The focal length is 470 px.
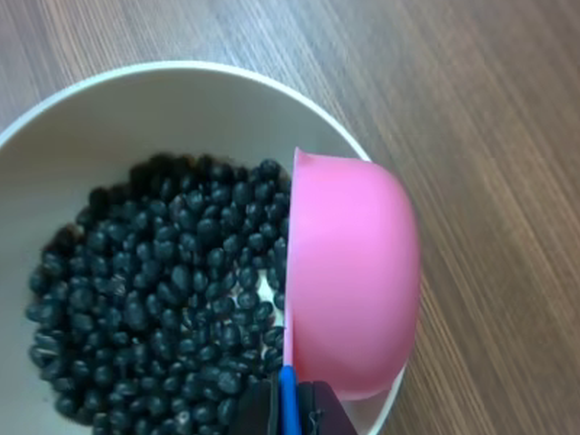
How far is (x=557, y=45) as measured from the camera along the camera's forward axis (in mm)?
281

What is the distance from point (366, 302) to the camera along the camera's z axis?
11.1cm

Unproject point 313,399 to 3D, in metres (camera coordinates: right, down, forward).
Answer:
(0.004, 0.032, 0.082)

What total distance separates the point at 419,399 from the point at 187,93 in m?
0.187

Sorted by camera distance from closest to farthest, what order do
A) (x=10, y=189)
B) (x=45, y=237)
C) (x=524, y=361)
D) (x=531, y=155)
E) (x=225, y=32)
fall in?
(x=10, y=189) < (x=45, y=237) < (x=524, y=361) < (x=531, y=155) < (x=225, y=32)

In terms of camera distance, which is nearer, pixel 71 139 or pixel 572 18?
pixel 71 139

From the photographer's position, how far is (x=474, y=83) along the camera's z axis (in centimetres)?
27.9

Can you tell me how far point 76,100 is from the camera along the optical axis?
0.582 feet

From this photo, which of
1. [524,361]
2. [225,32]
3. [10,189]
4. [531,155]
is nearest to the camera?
[10,189]

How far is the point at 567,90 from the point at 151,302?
0.850 feet

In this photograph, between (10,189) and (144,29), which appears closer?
(10,189)

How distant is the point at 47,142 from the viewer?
183 millimetres

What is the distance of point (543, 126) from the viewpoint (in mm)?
270

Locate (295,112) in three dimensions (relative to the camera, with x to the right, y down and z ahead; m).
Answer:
(0.002, -0.040, 0.183)

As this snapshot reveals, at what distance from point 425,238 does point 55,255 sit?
7.30 inches

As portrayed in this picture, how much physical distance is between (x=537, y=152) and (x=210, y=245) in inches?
7.53

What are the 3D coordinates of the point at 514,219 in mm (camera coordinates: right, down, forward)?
(125, 1, 259)

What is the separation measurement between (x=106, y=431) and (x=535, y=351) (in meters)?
0.213

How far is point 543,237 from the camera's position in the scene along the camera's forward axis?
25.6cm

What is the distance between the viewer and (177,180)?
0.219 metres

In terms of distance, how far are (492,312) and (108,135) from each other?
209 mm

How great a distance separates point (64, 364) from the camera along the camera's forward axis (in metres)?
0.196
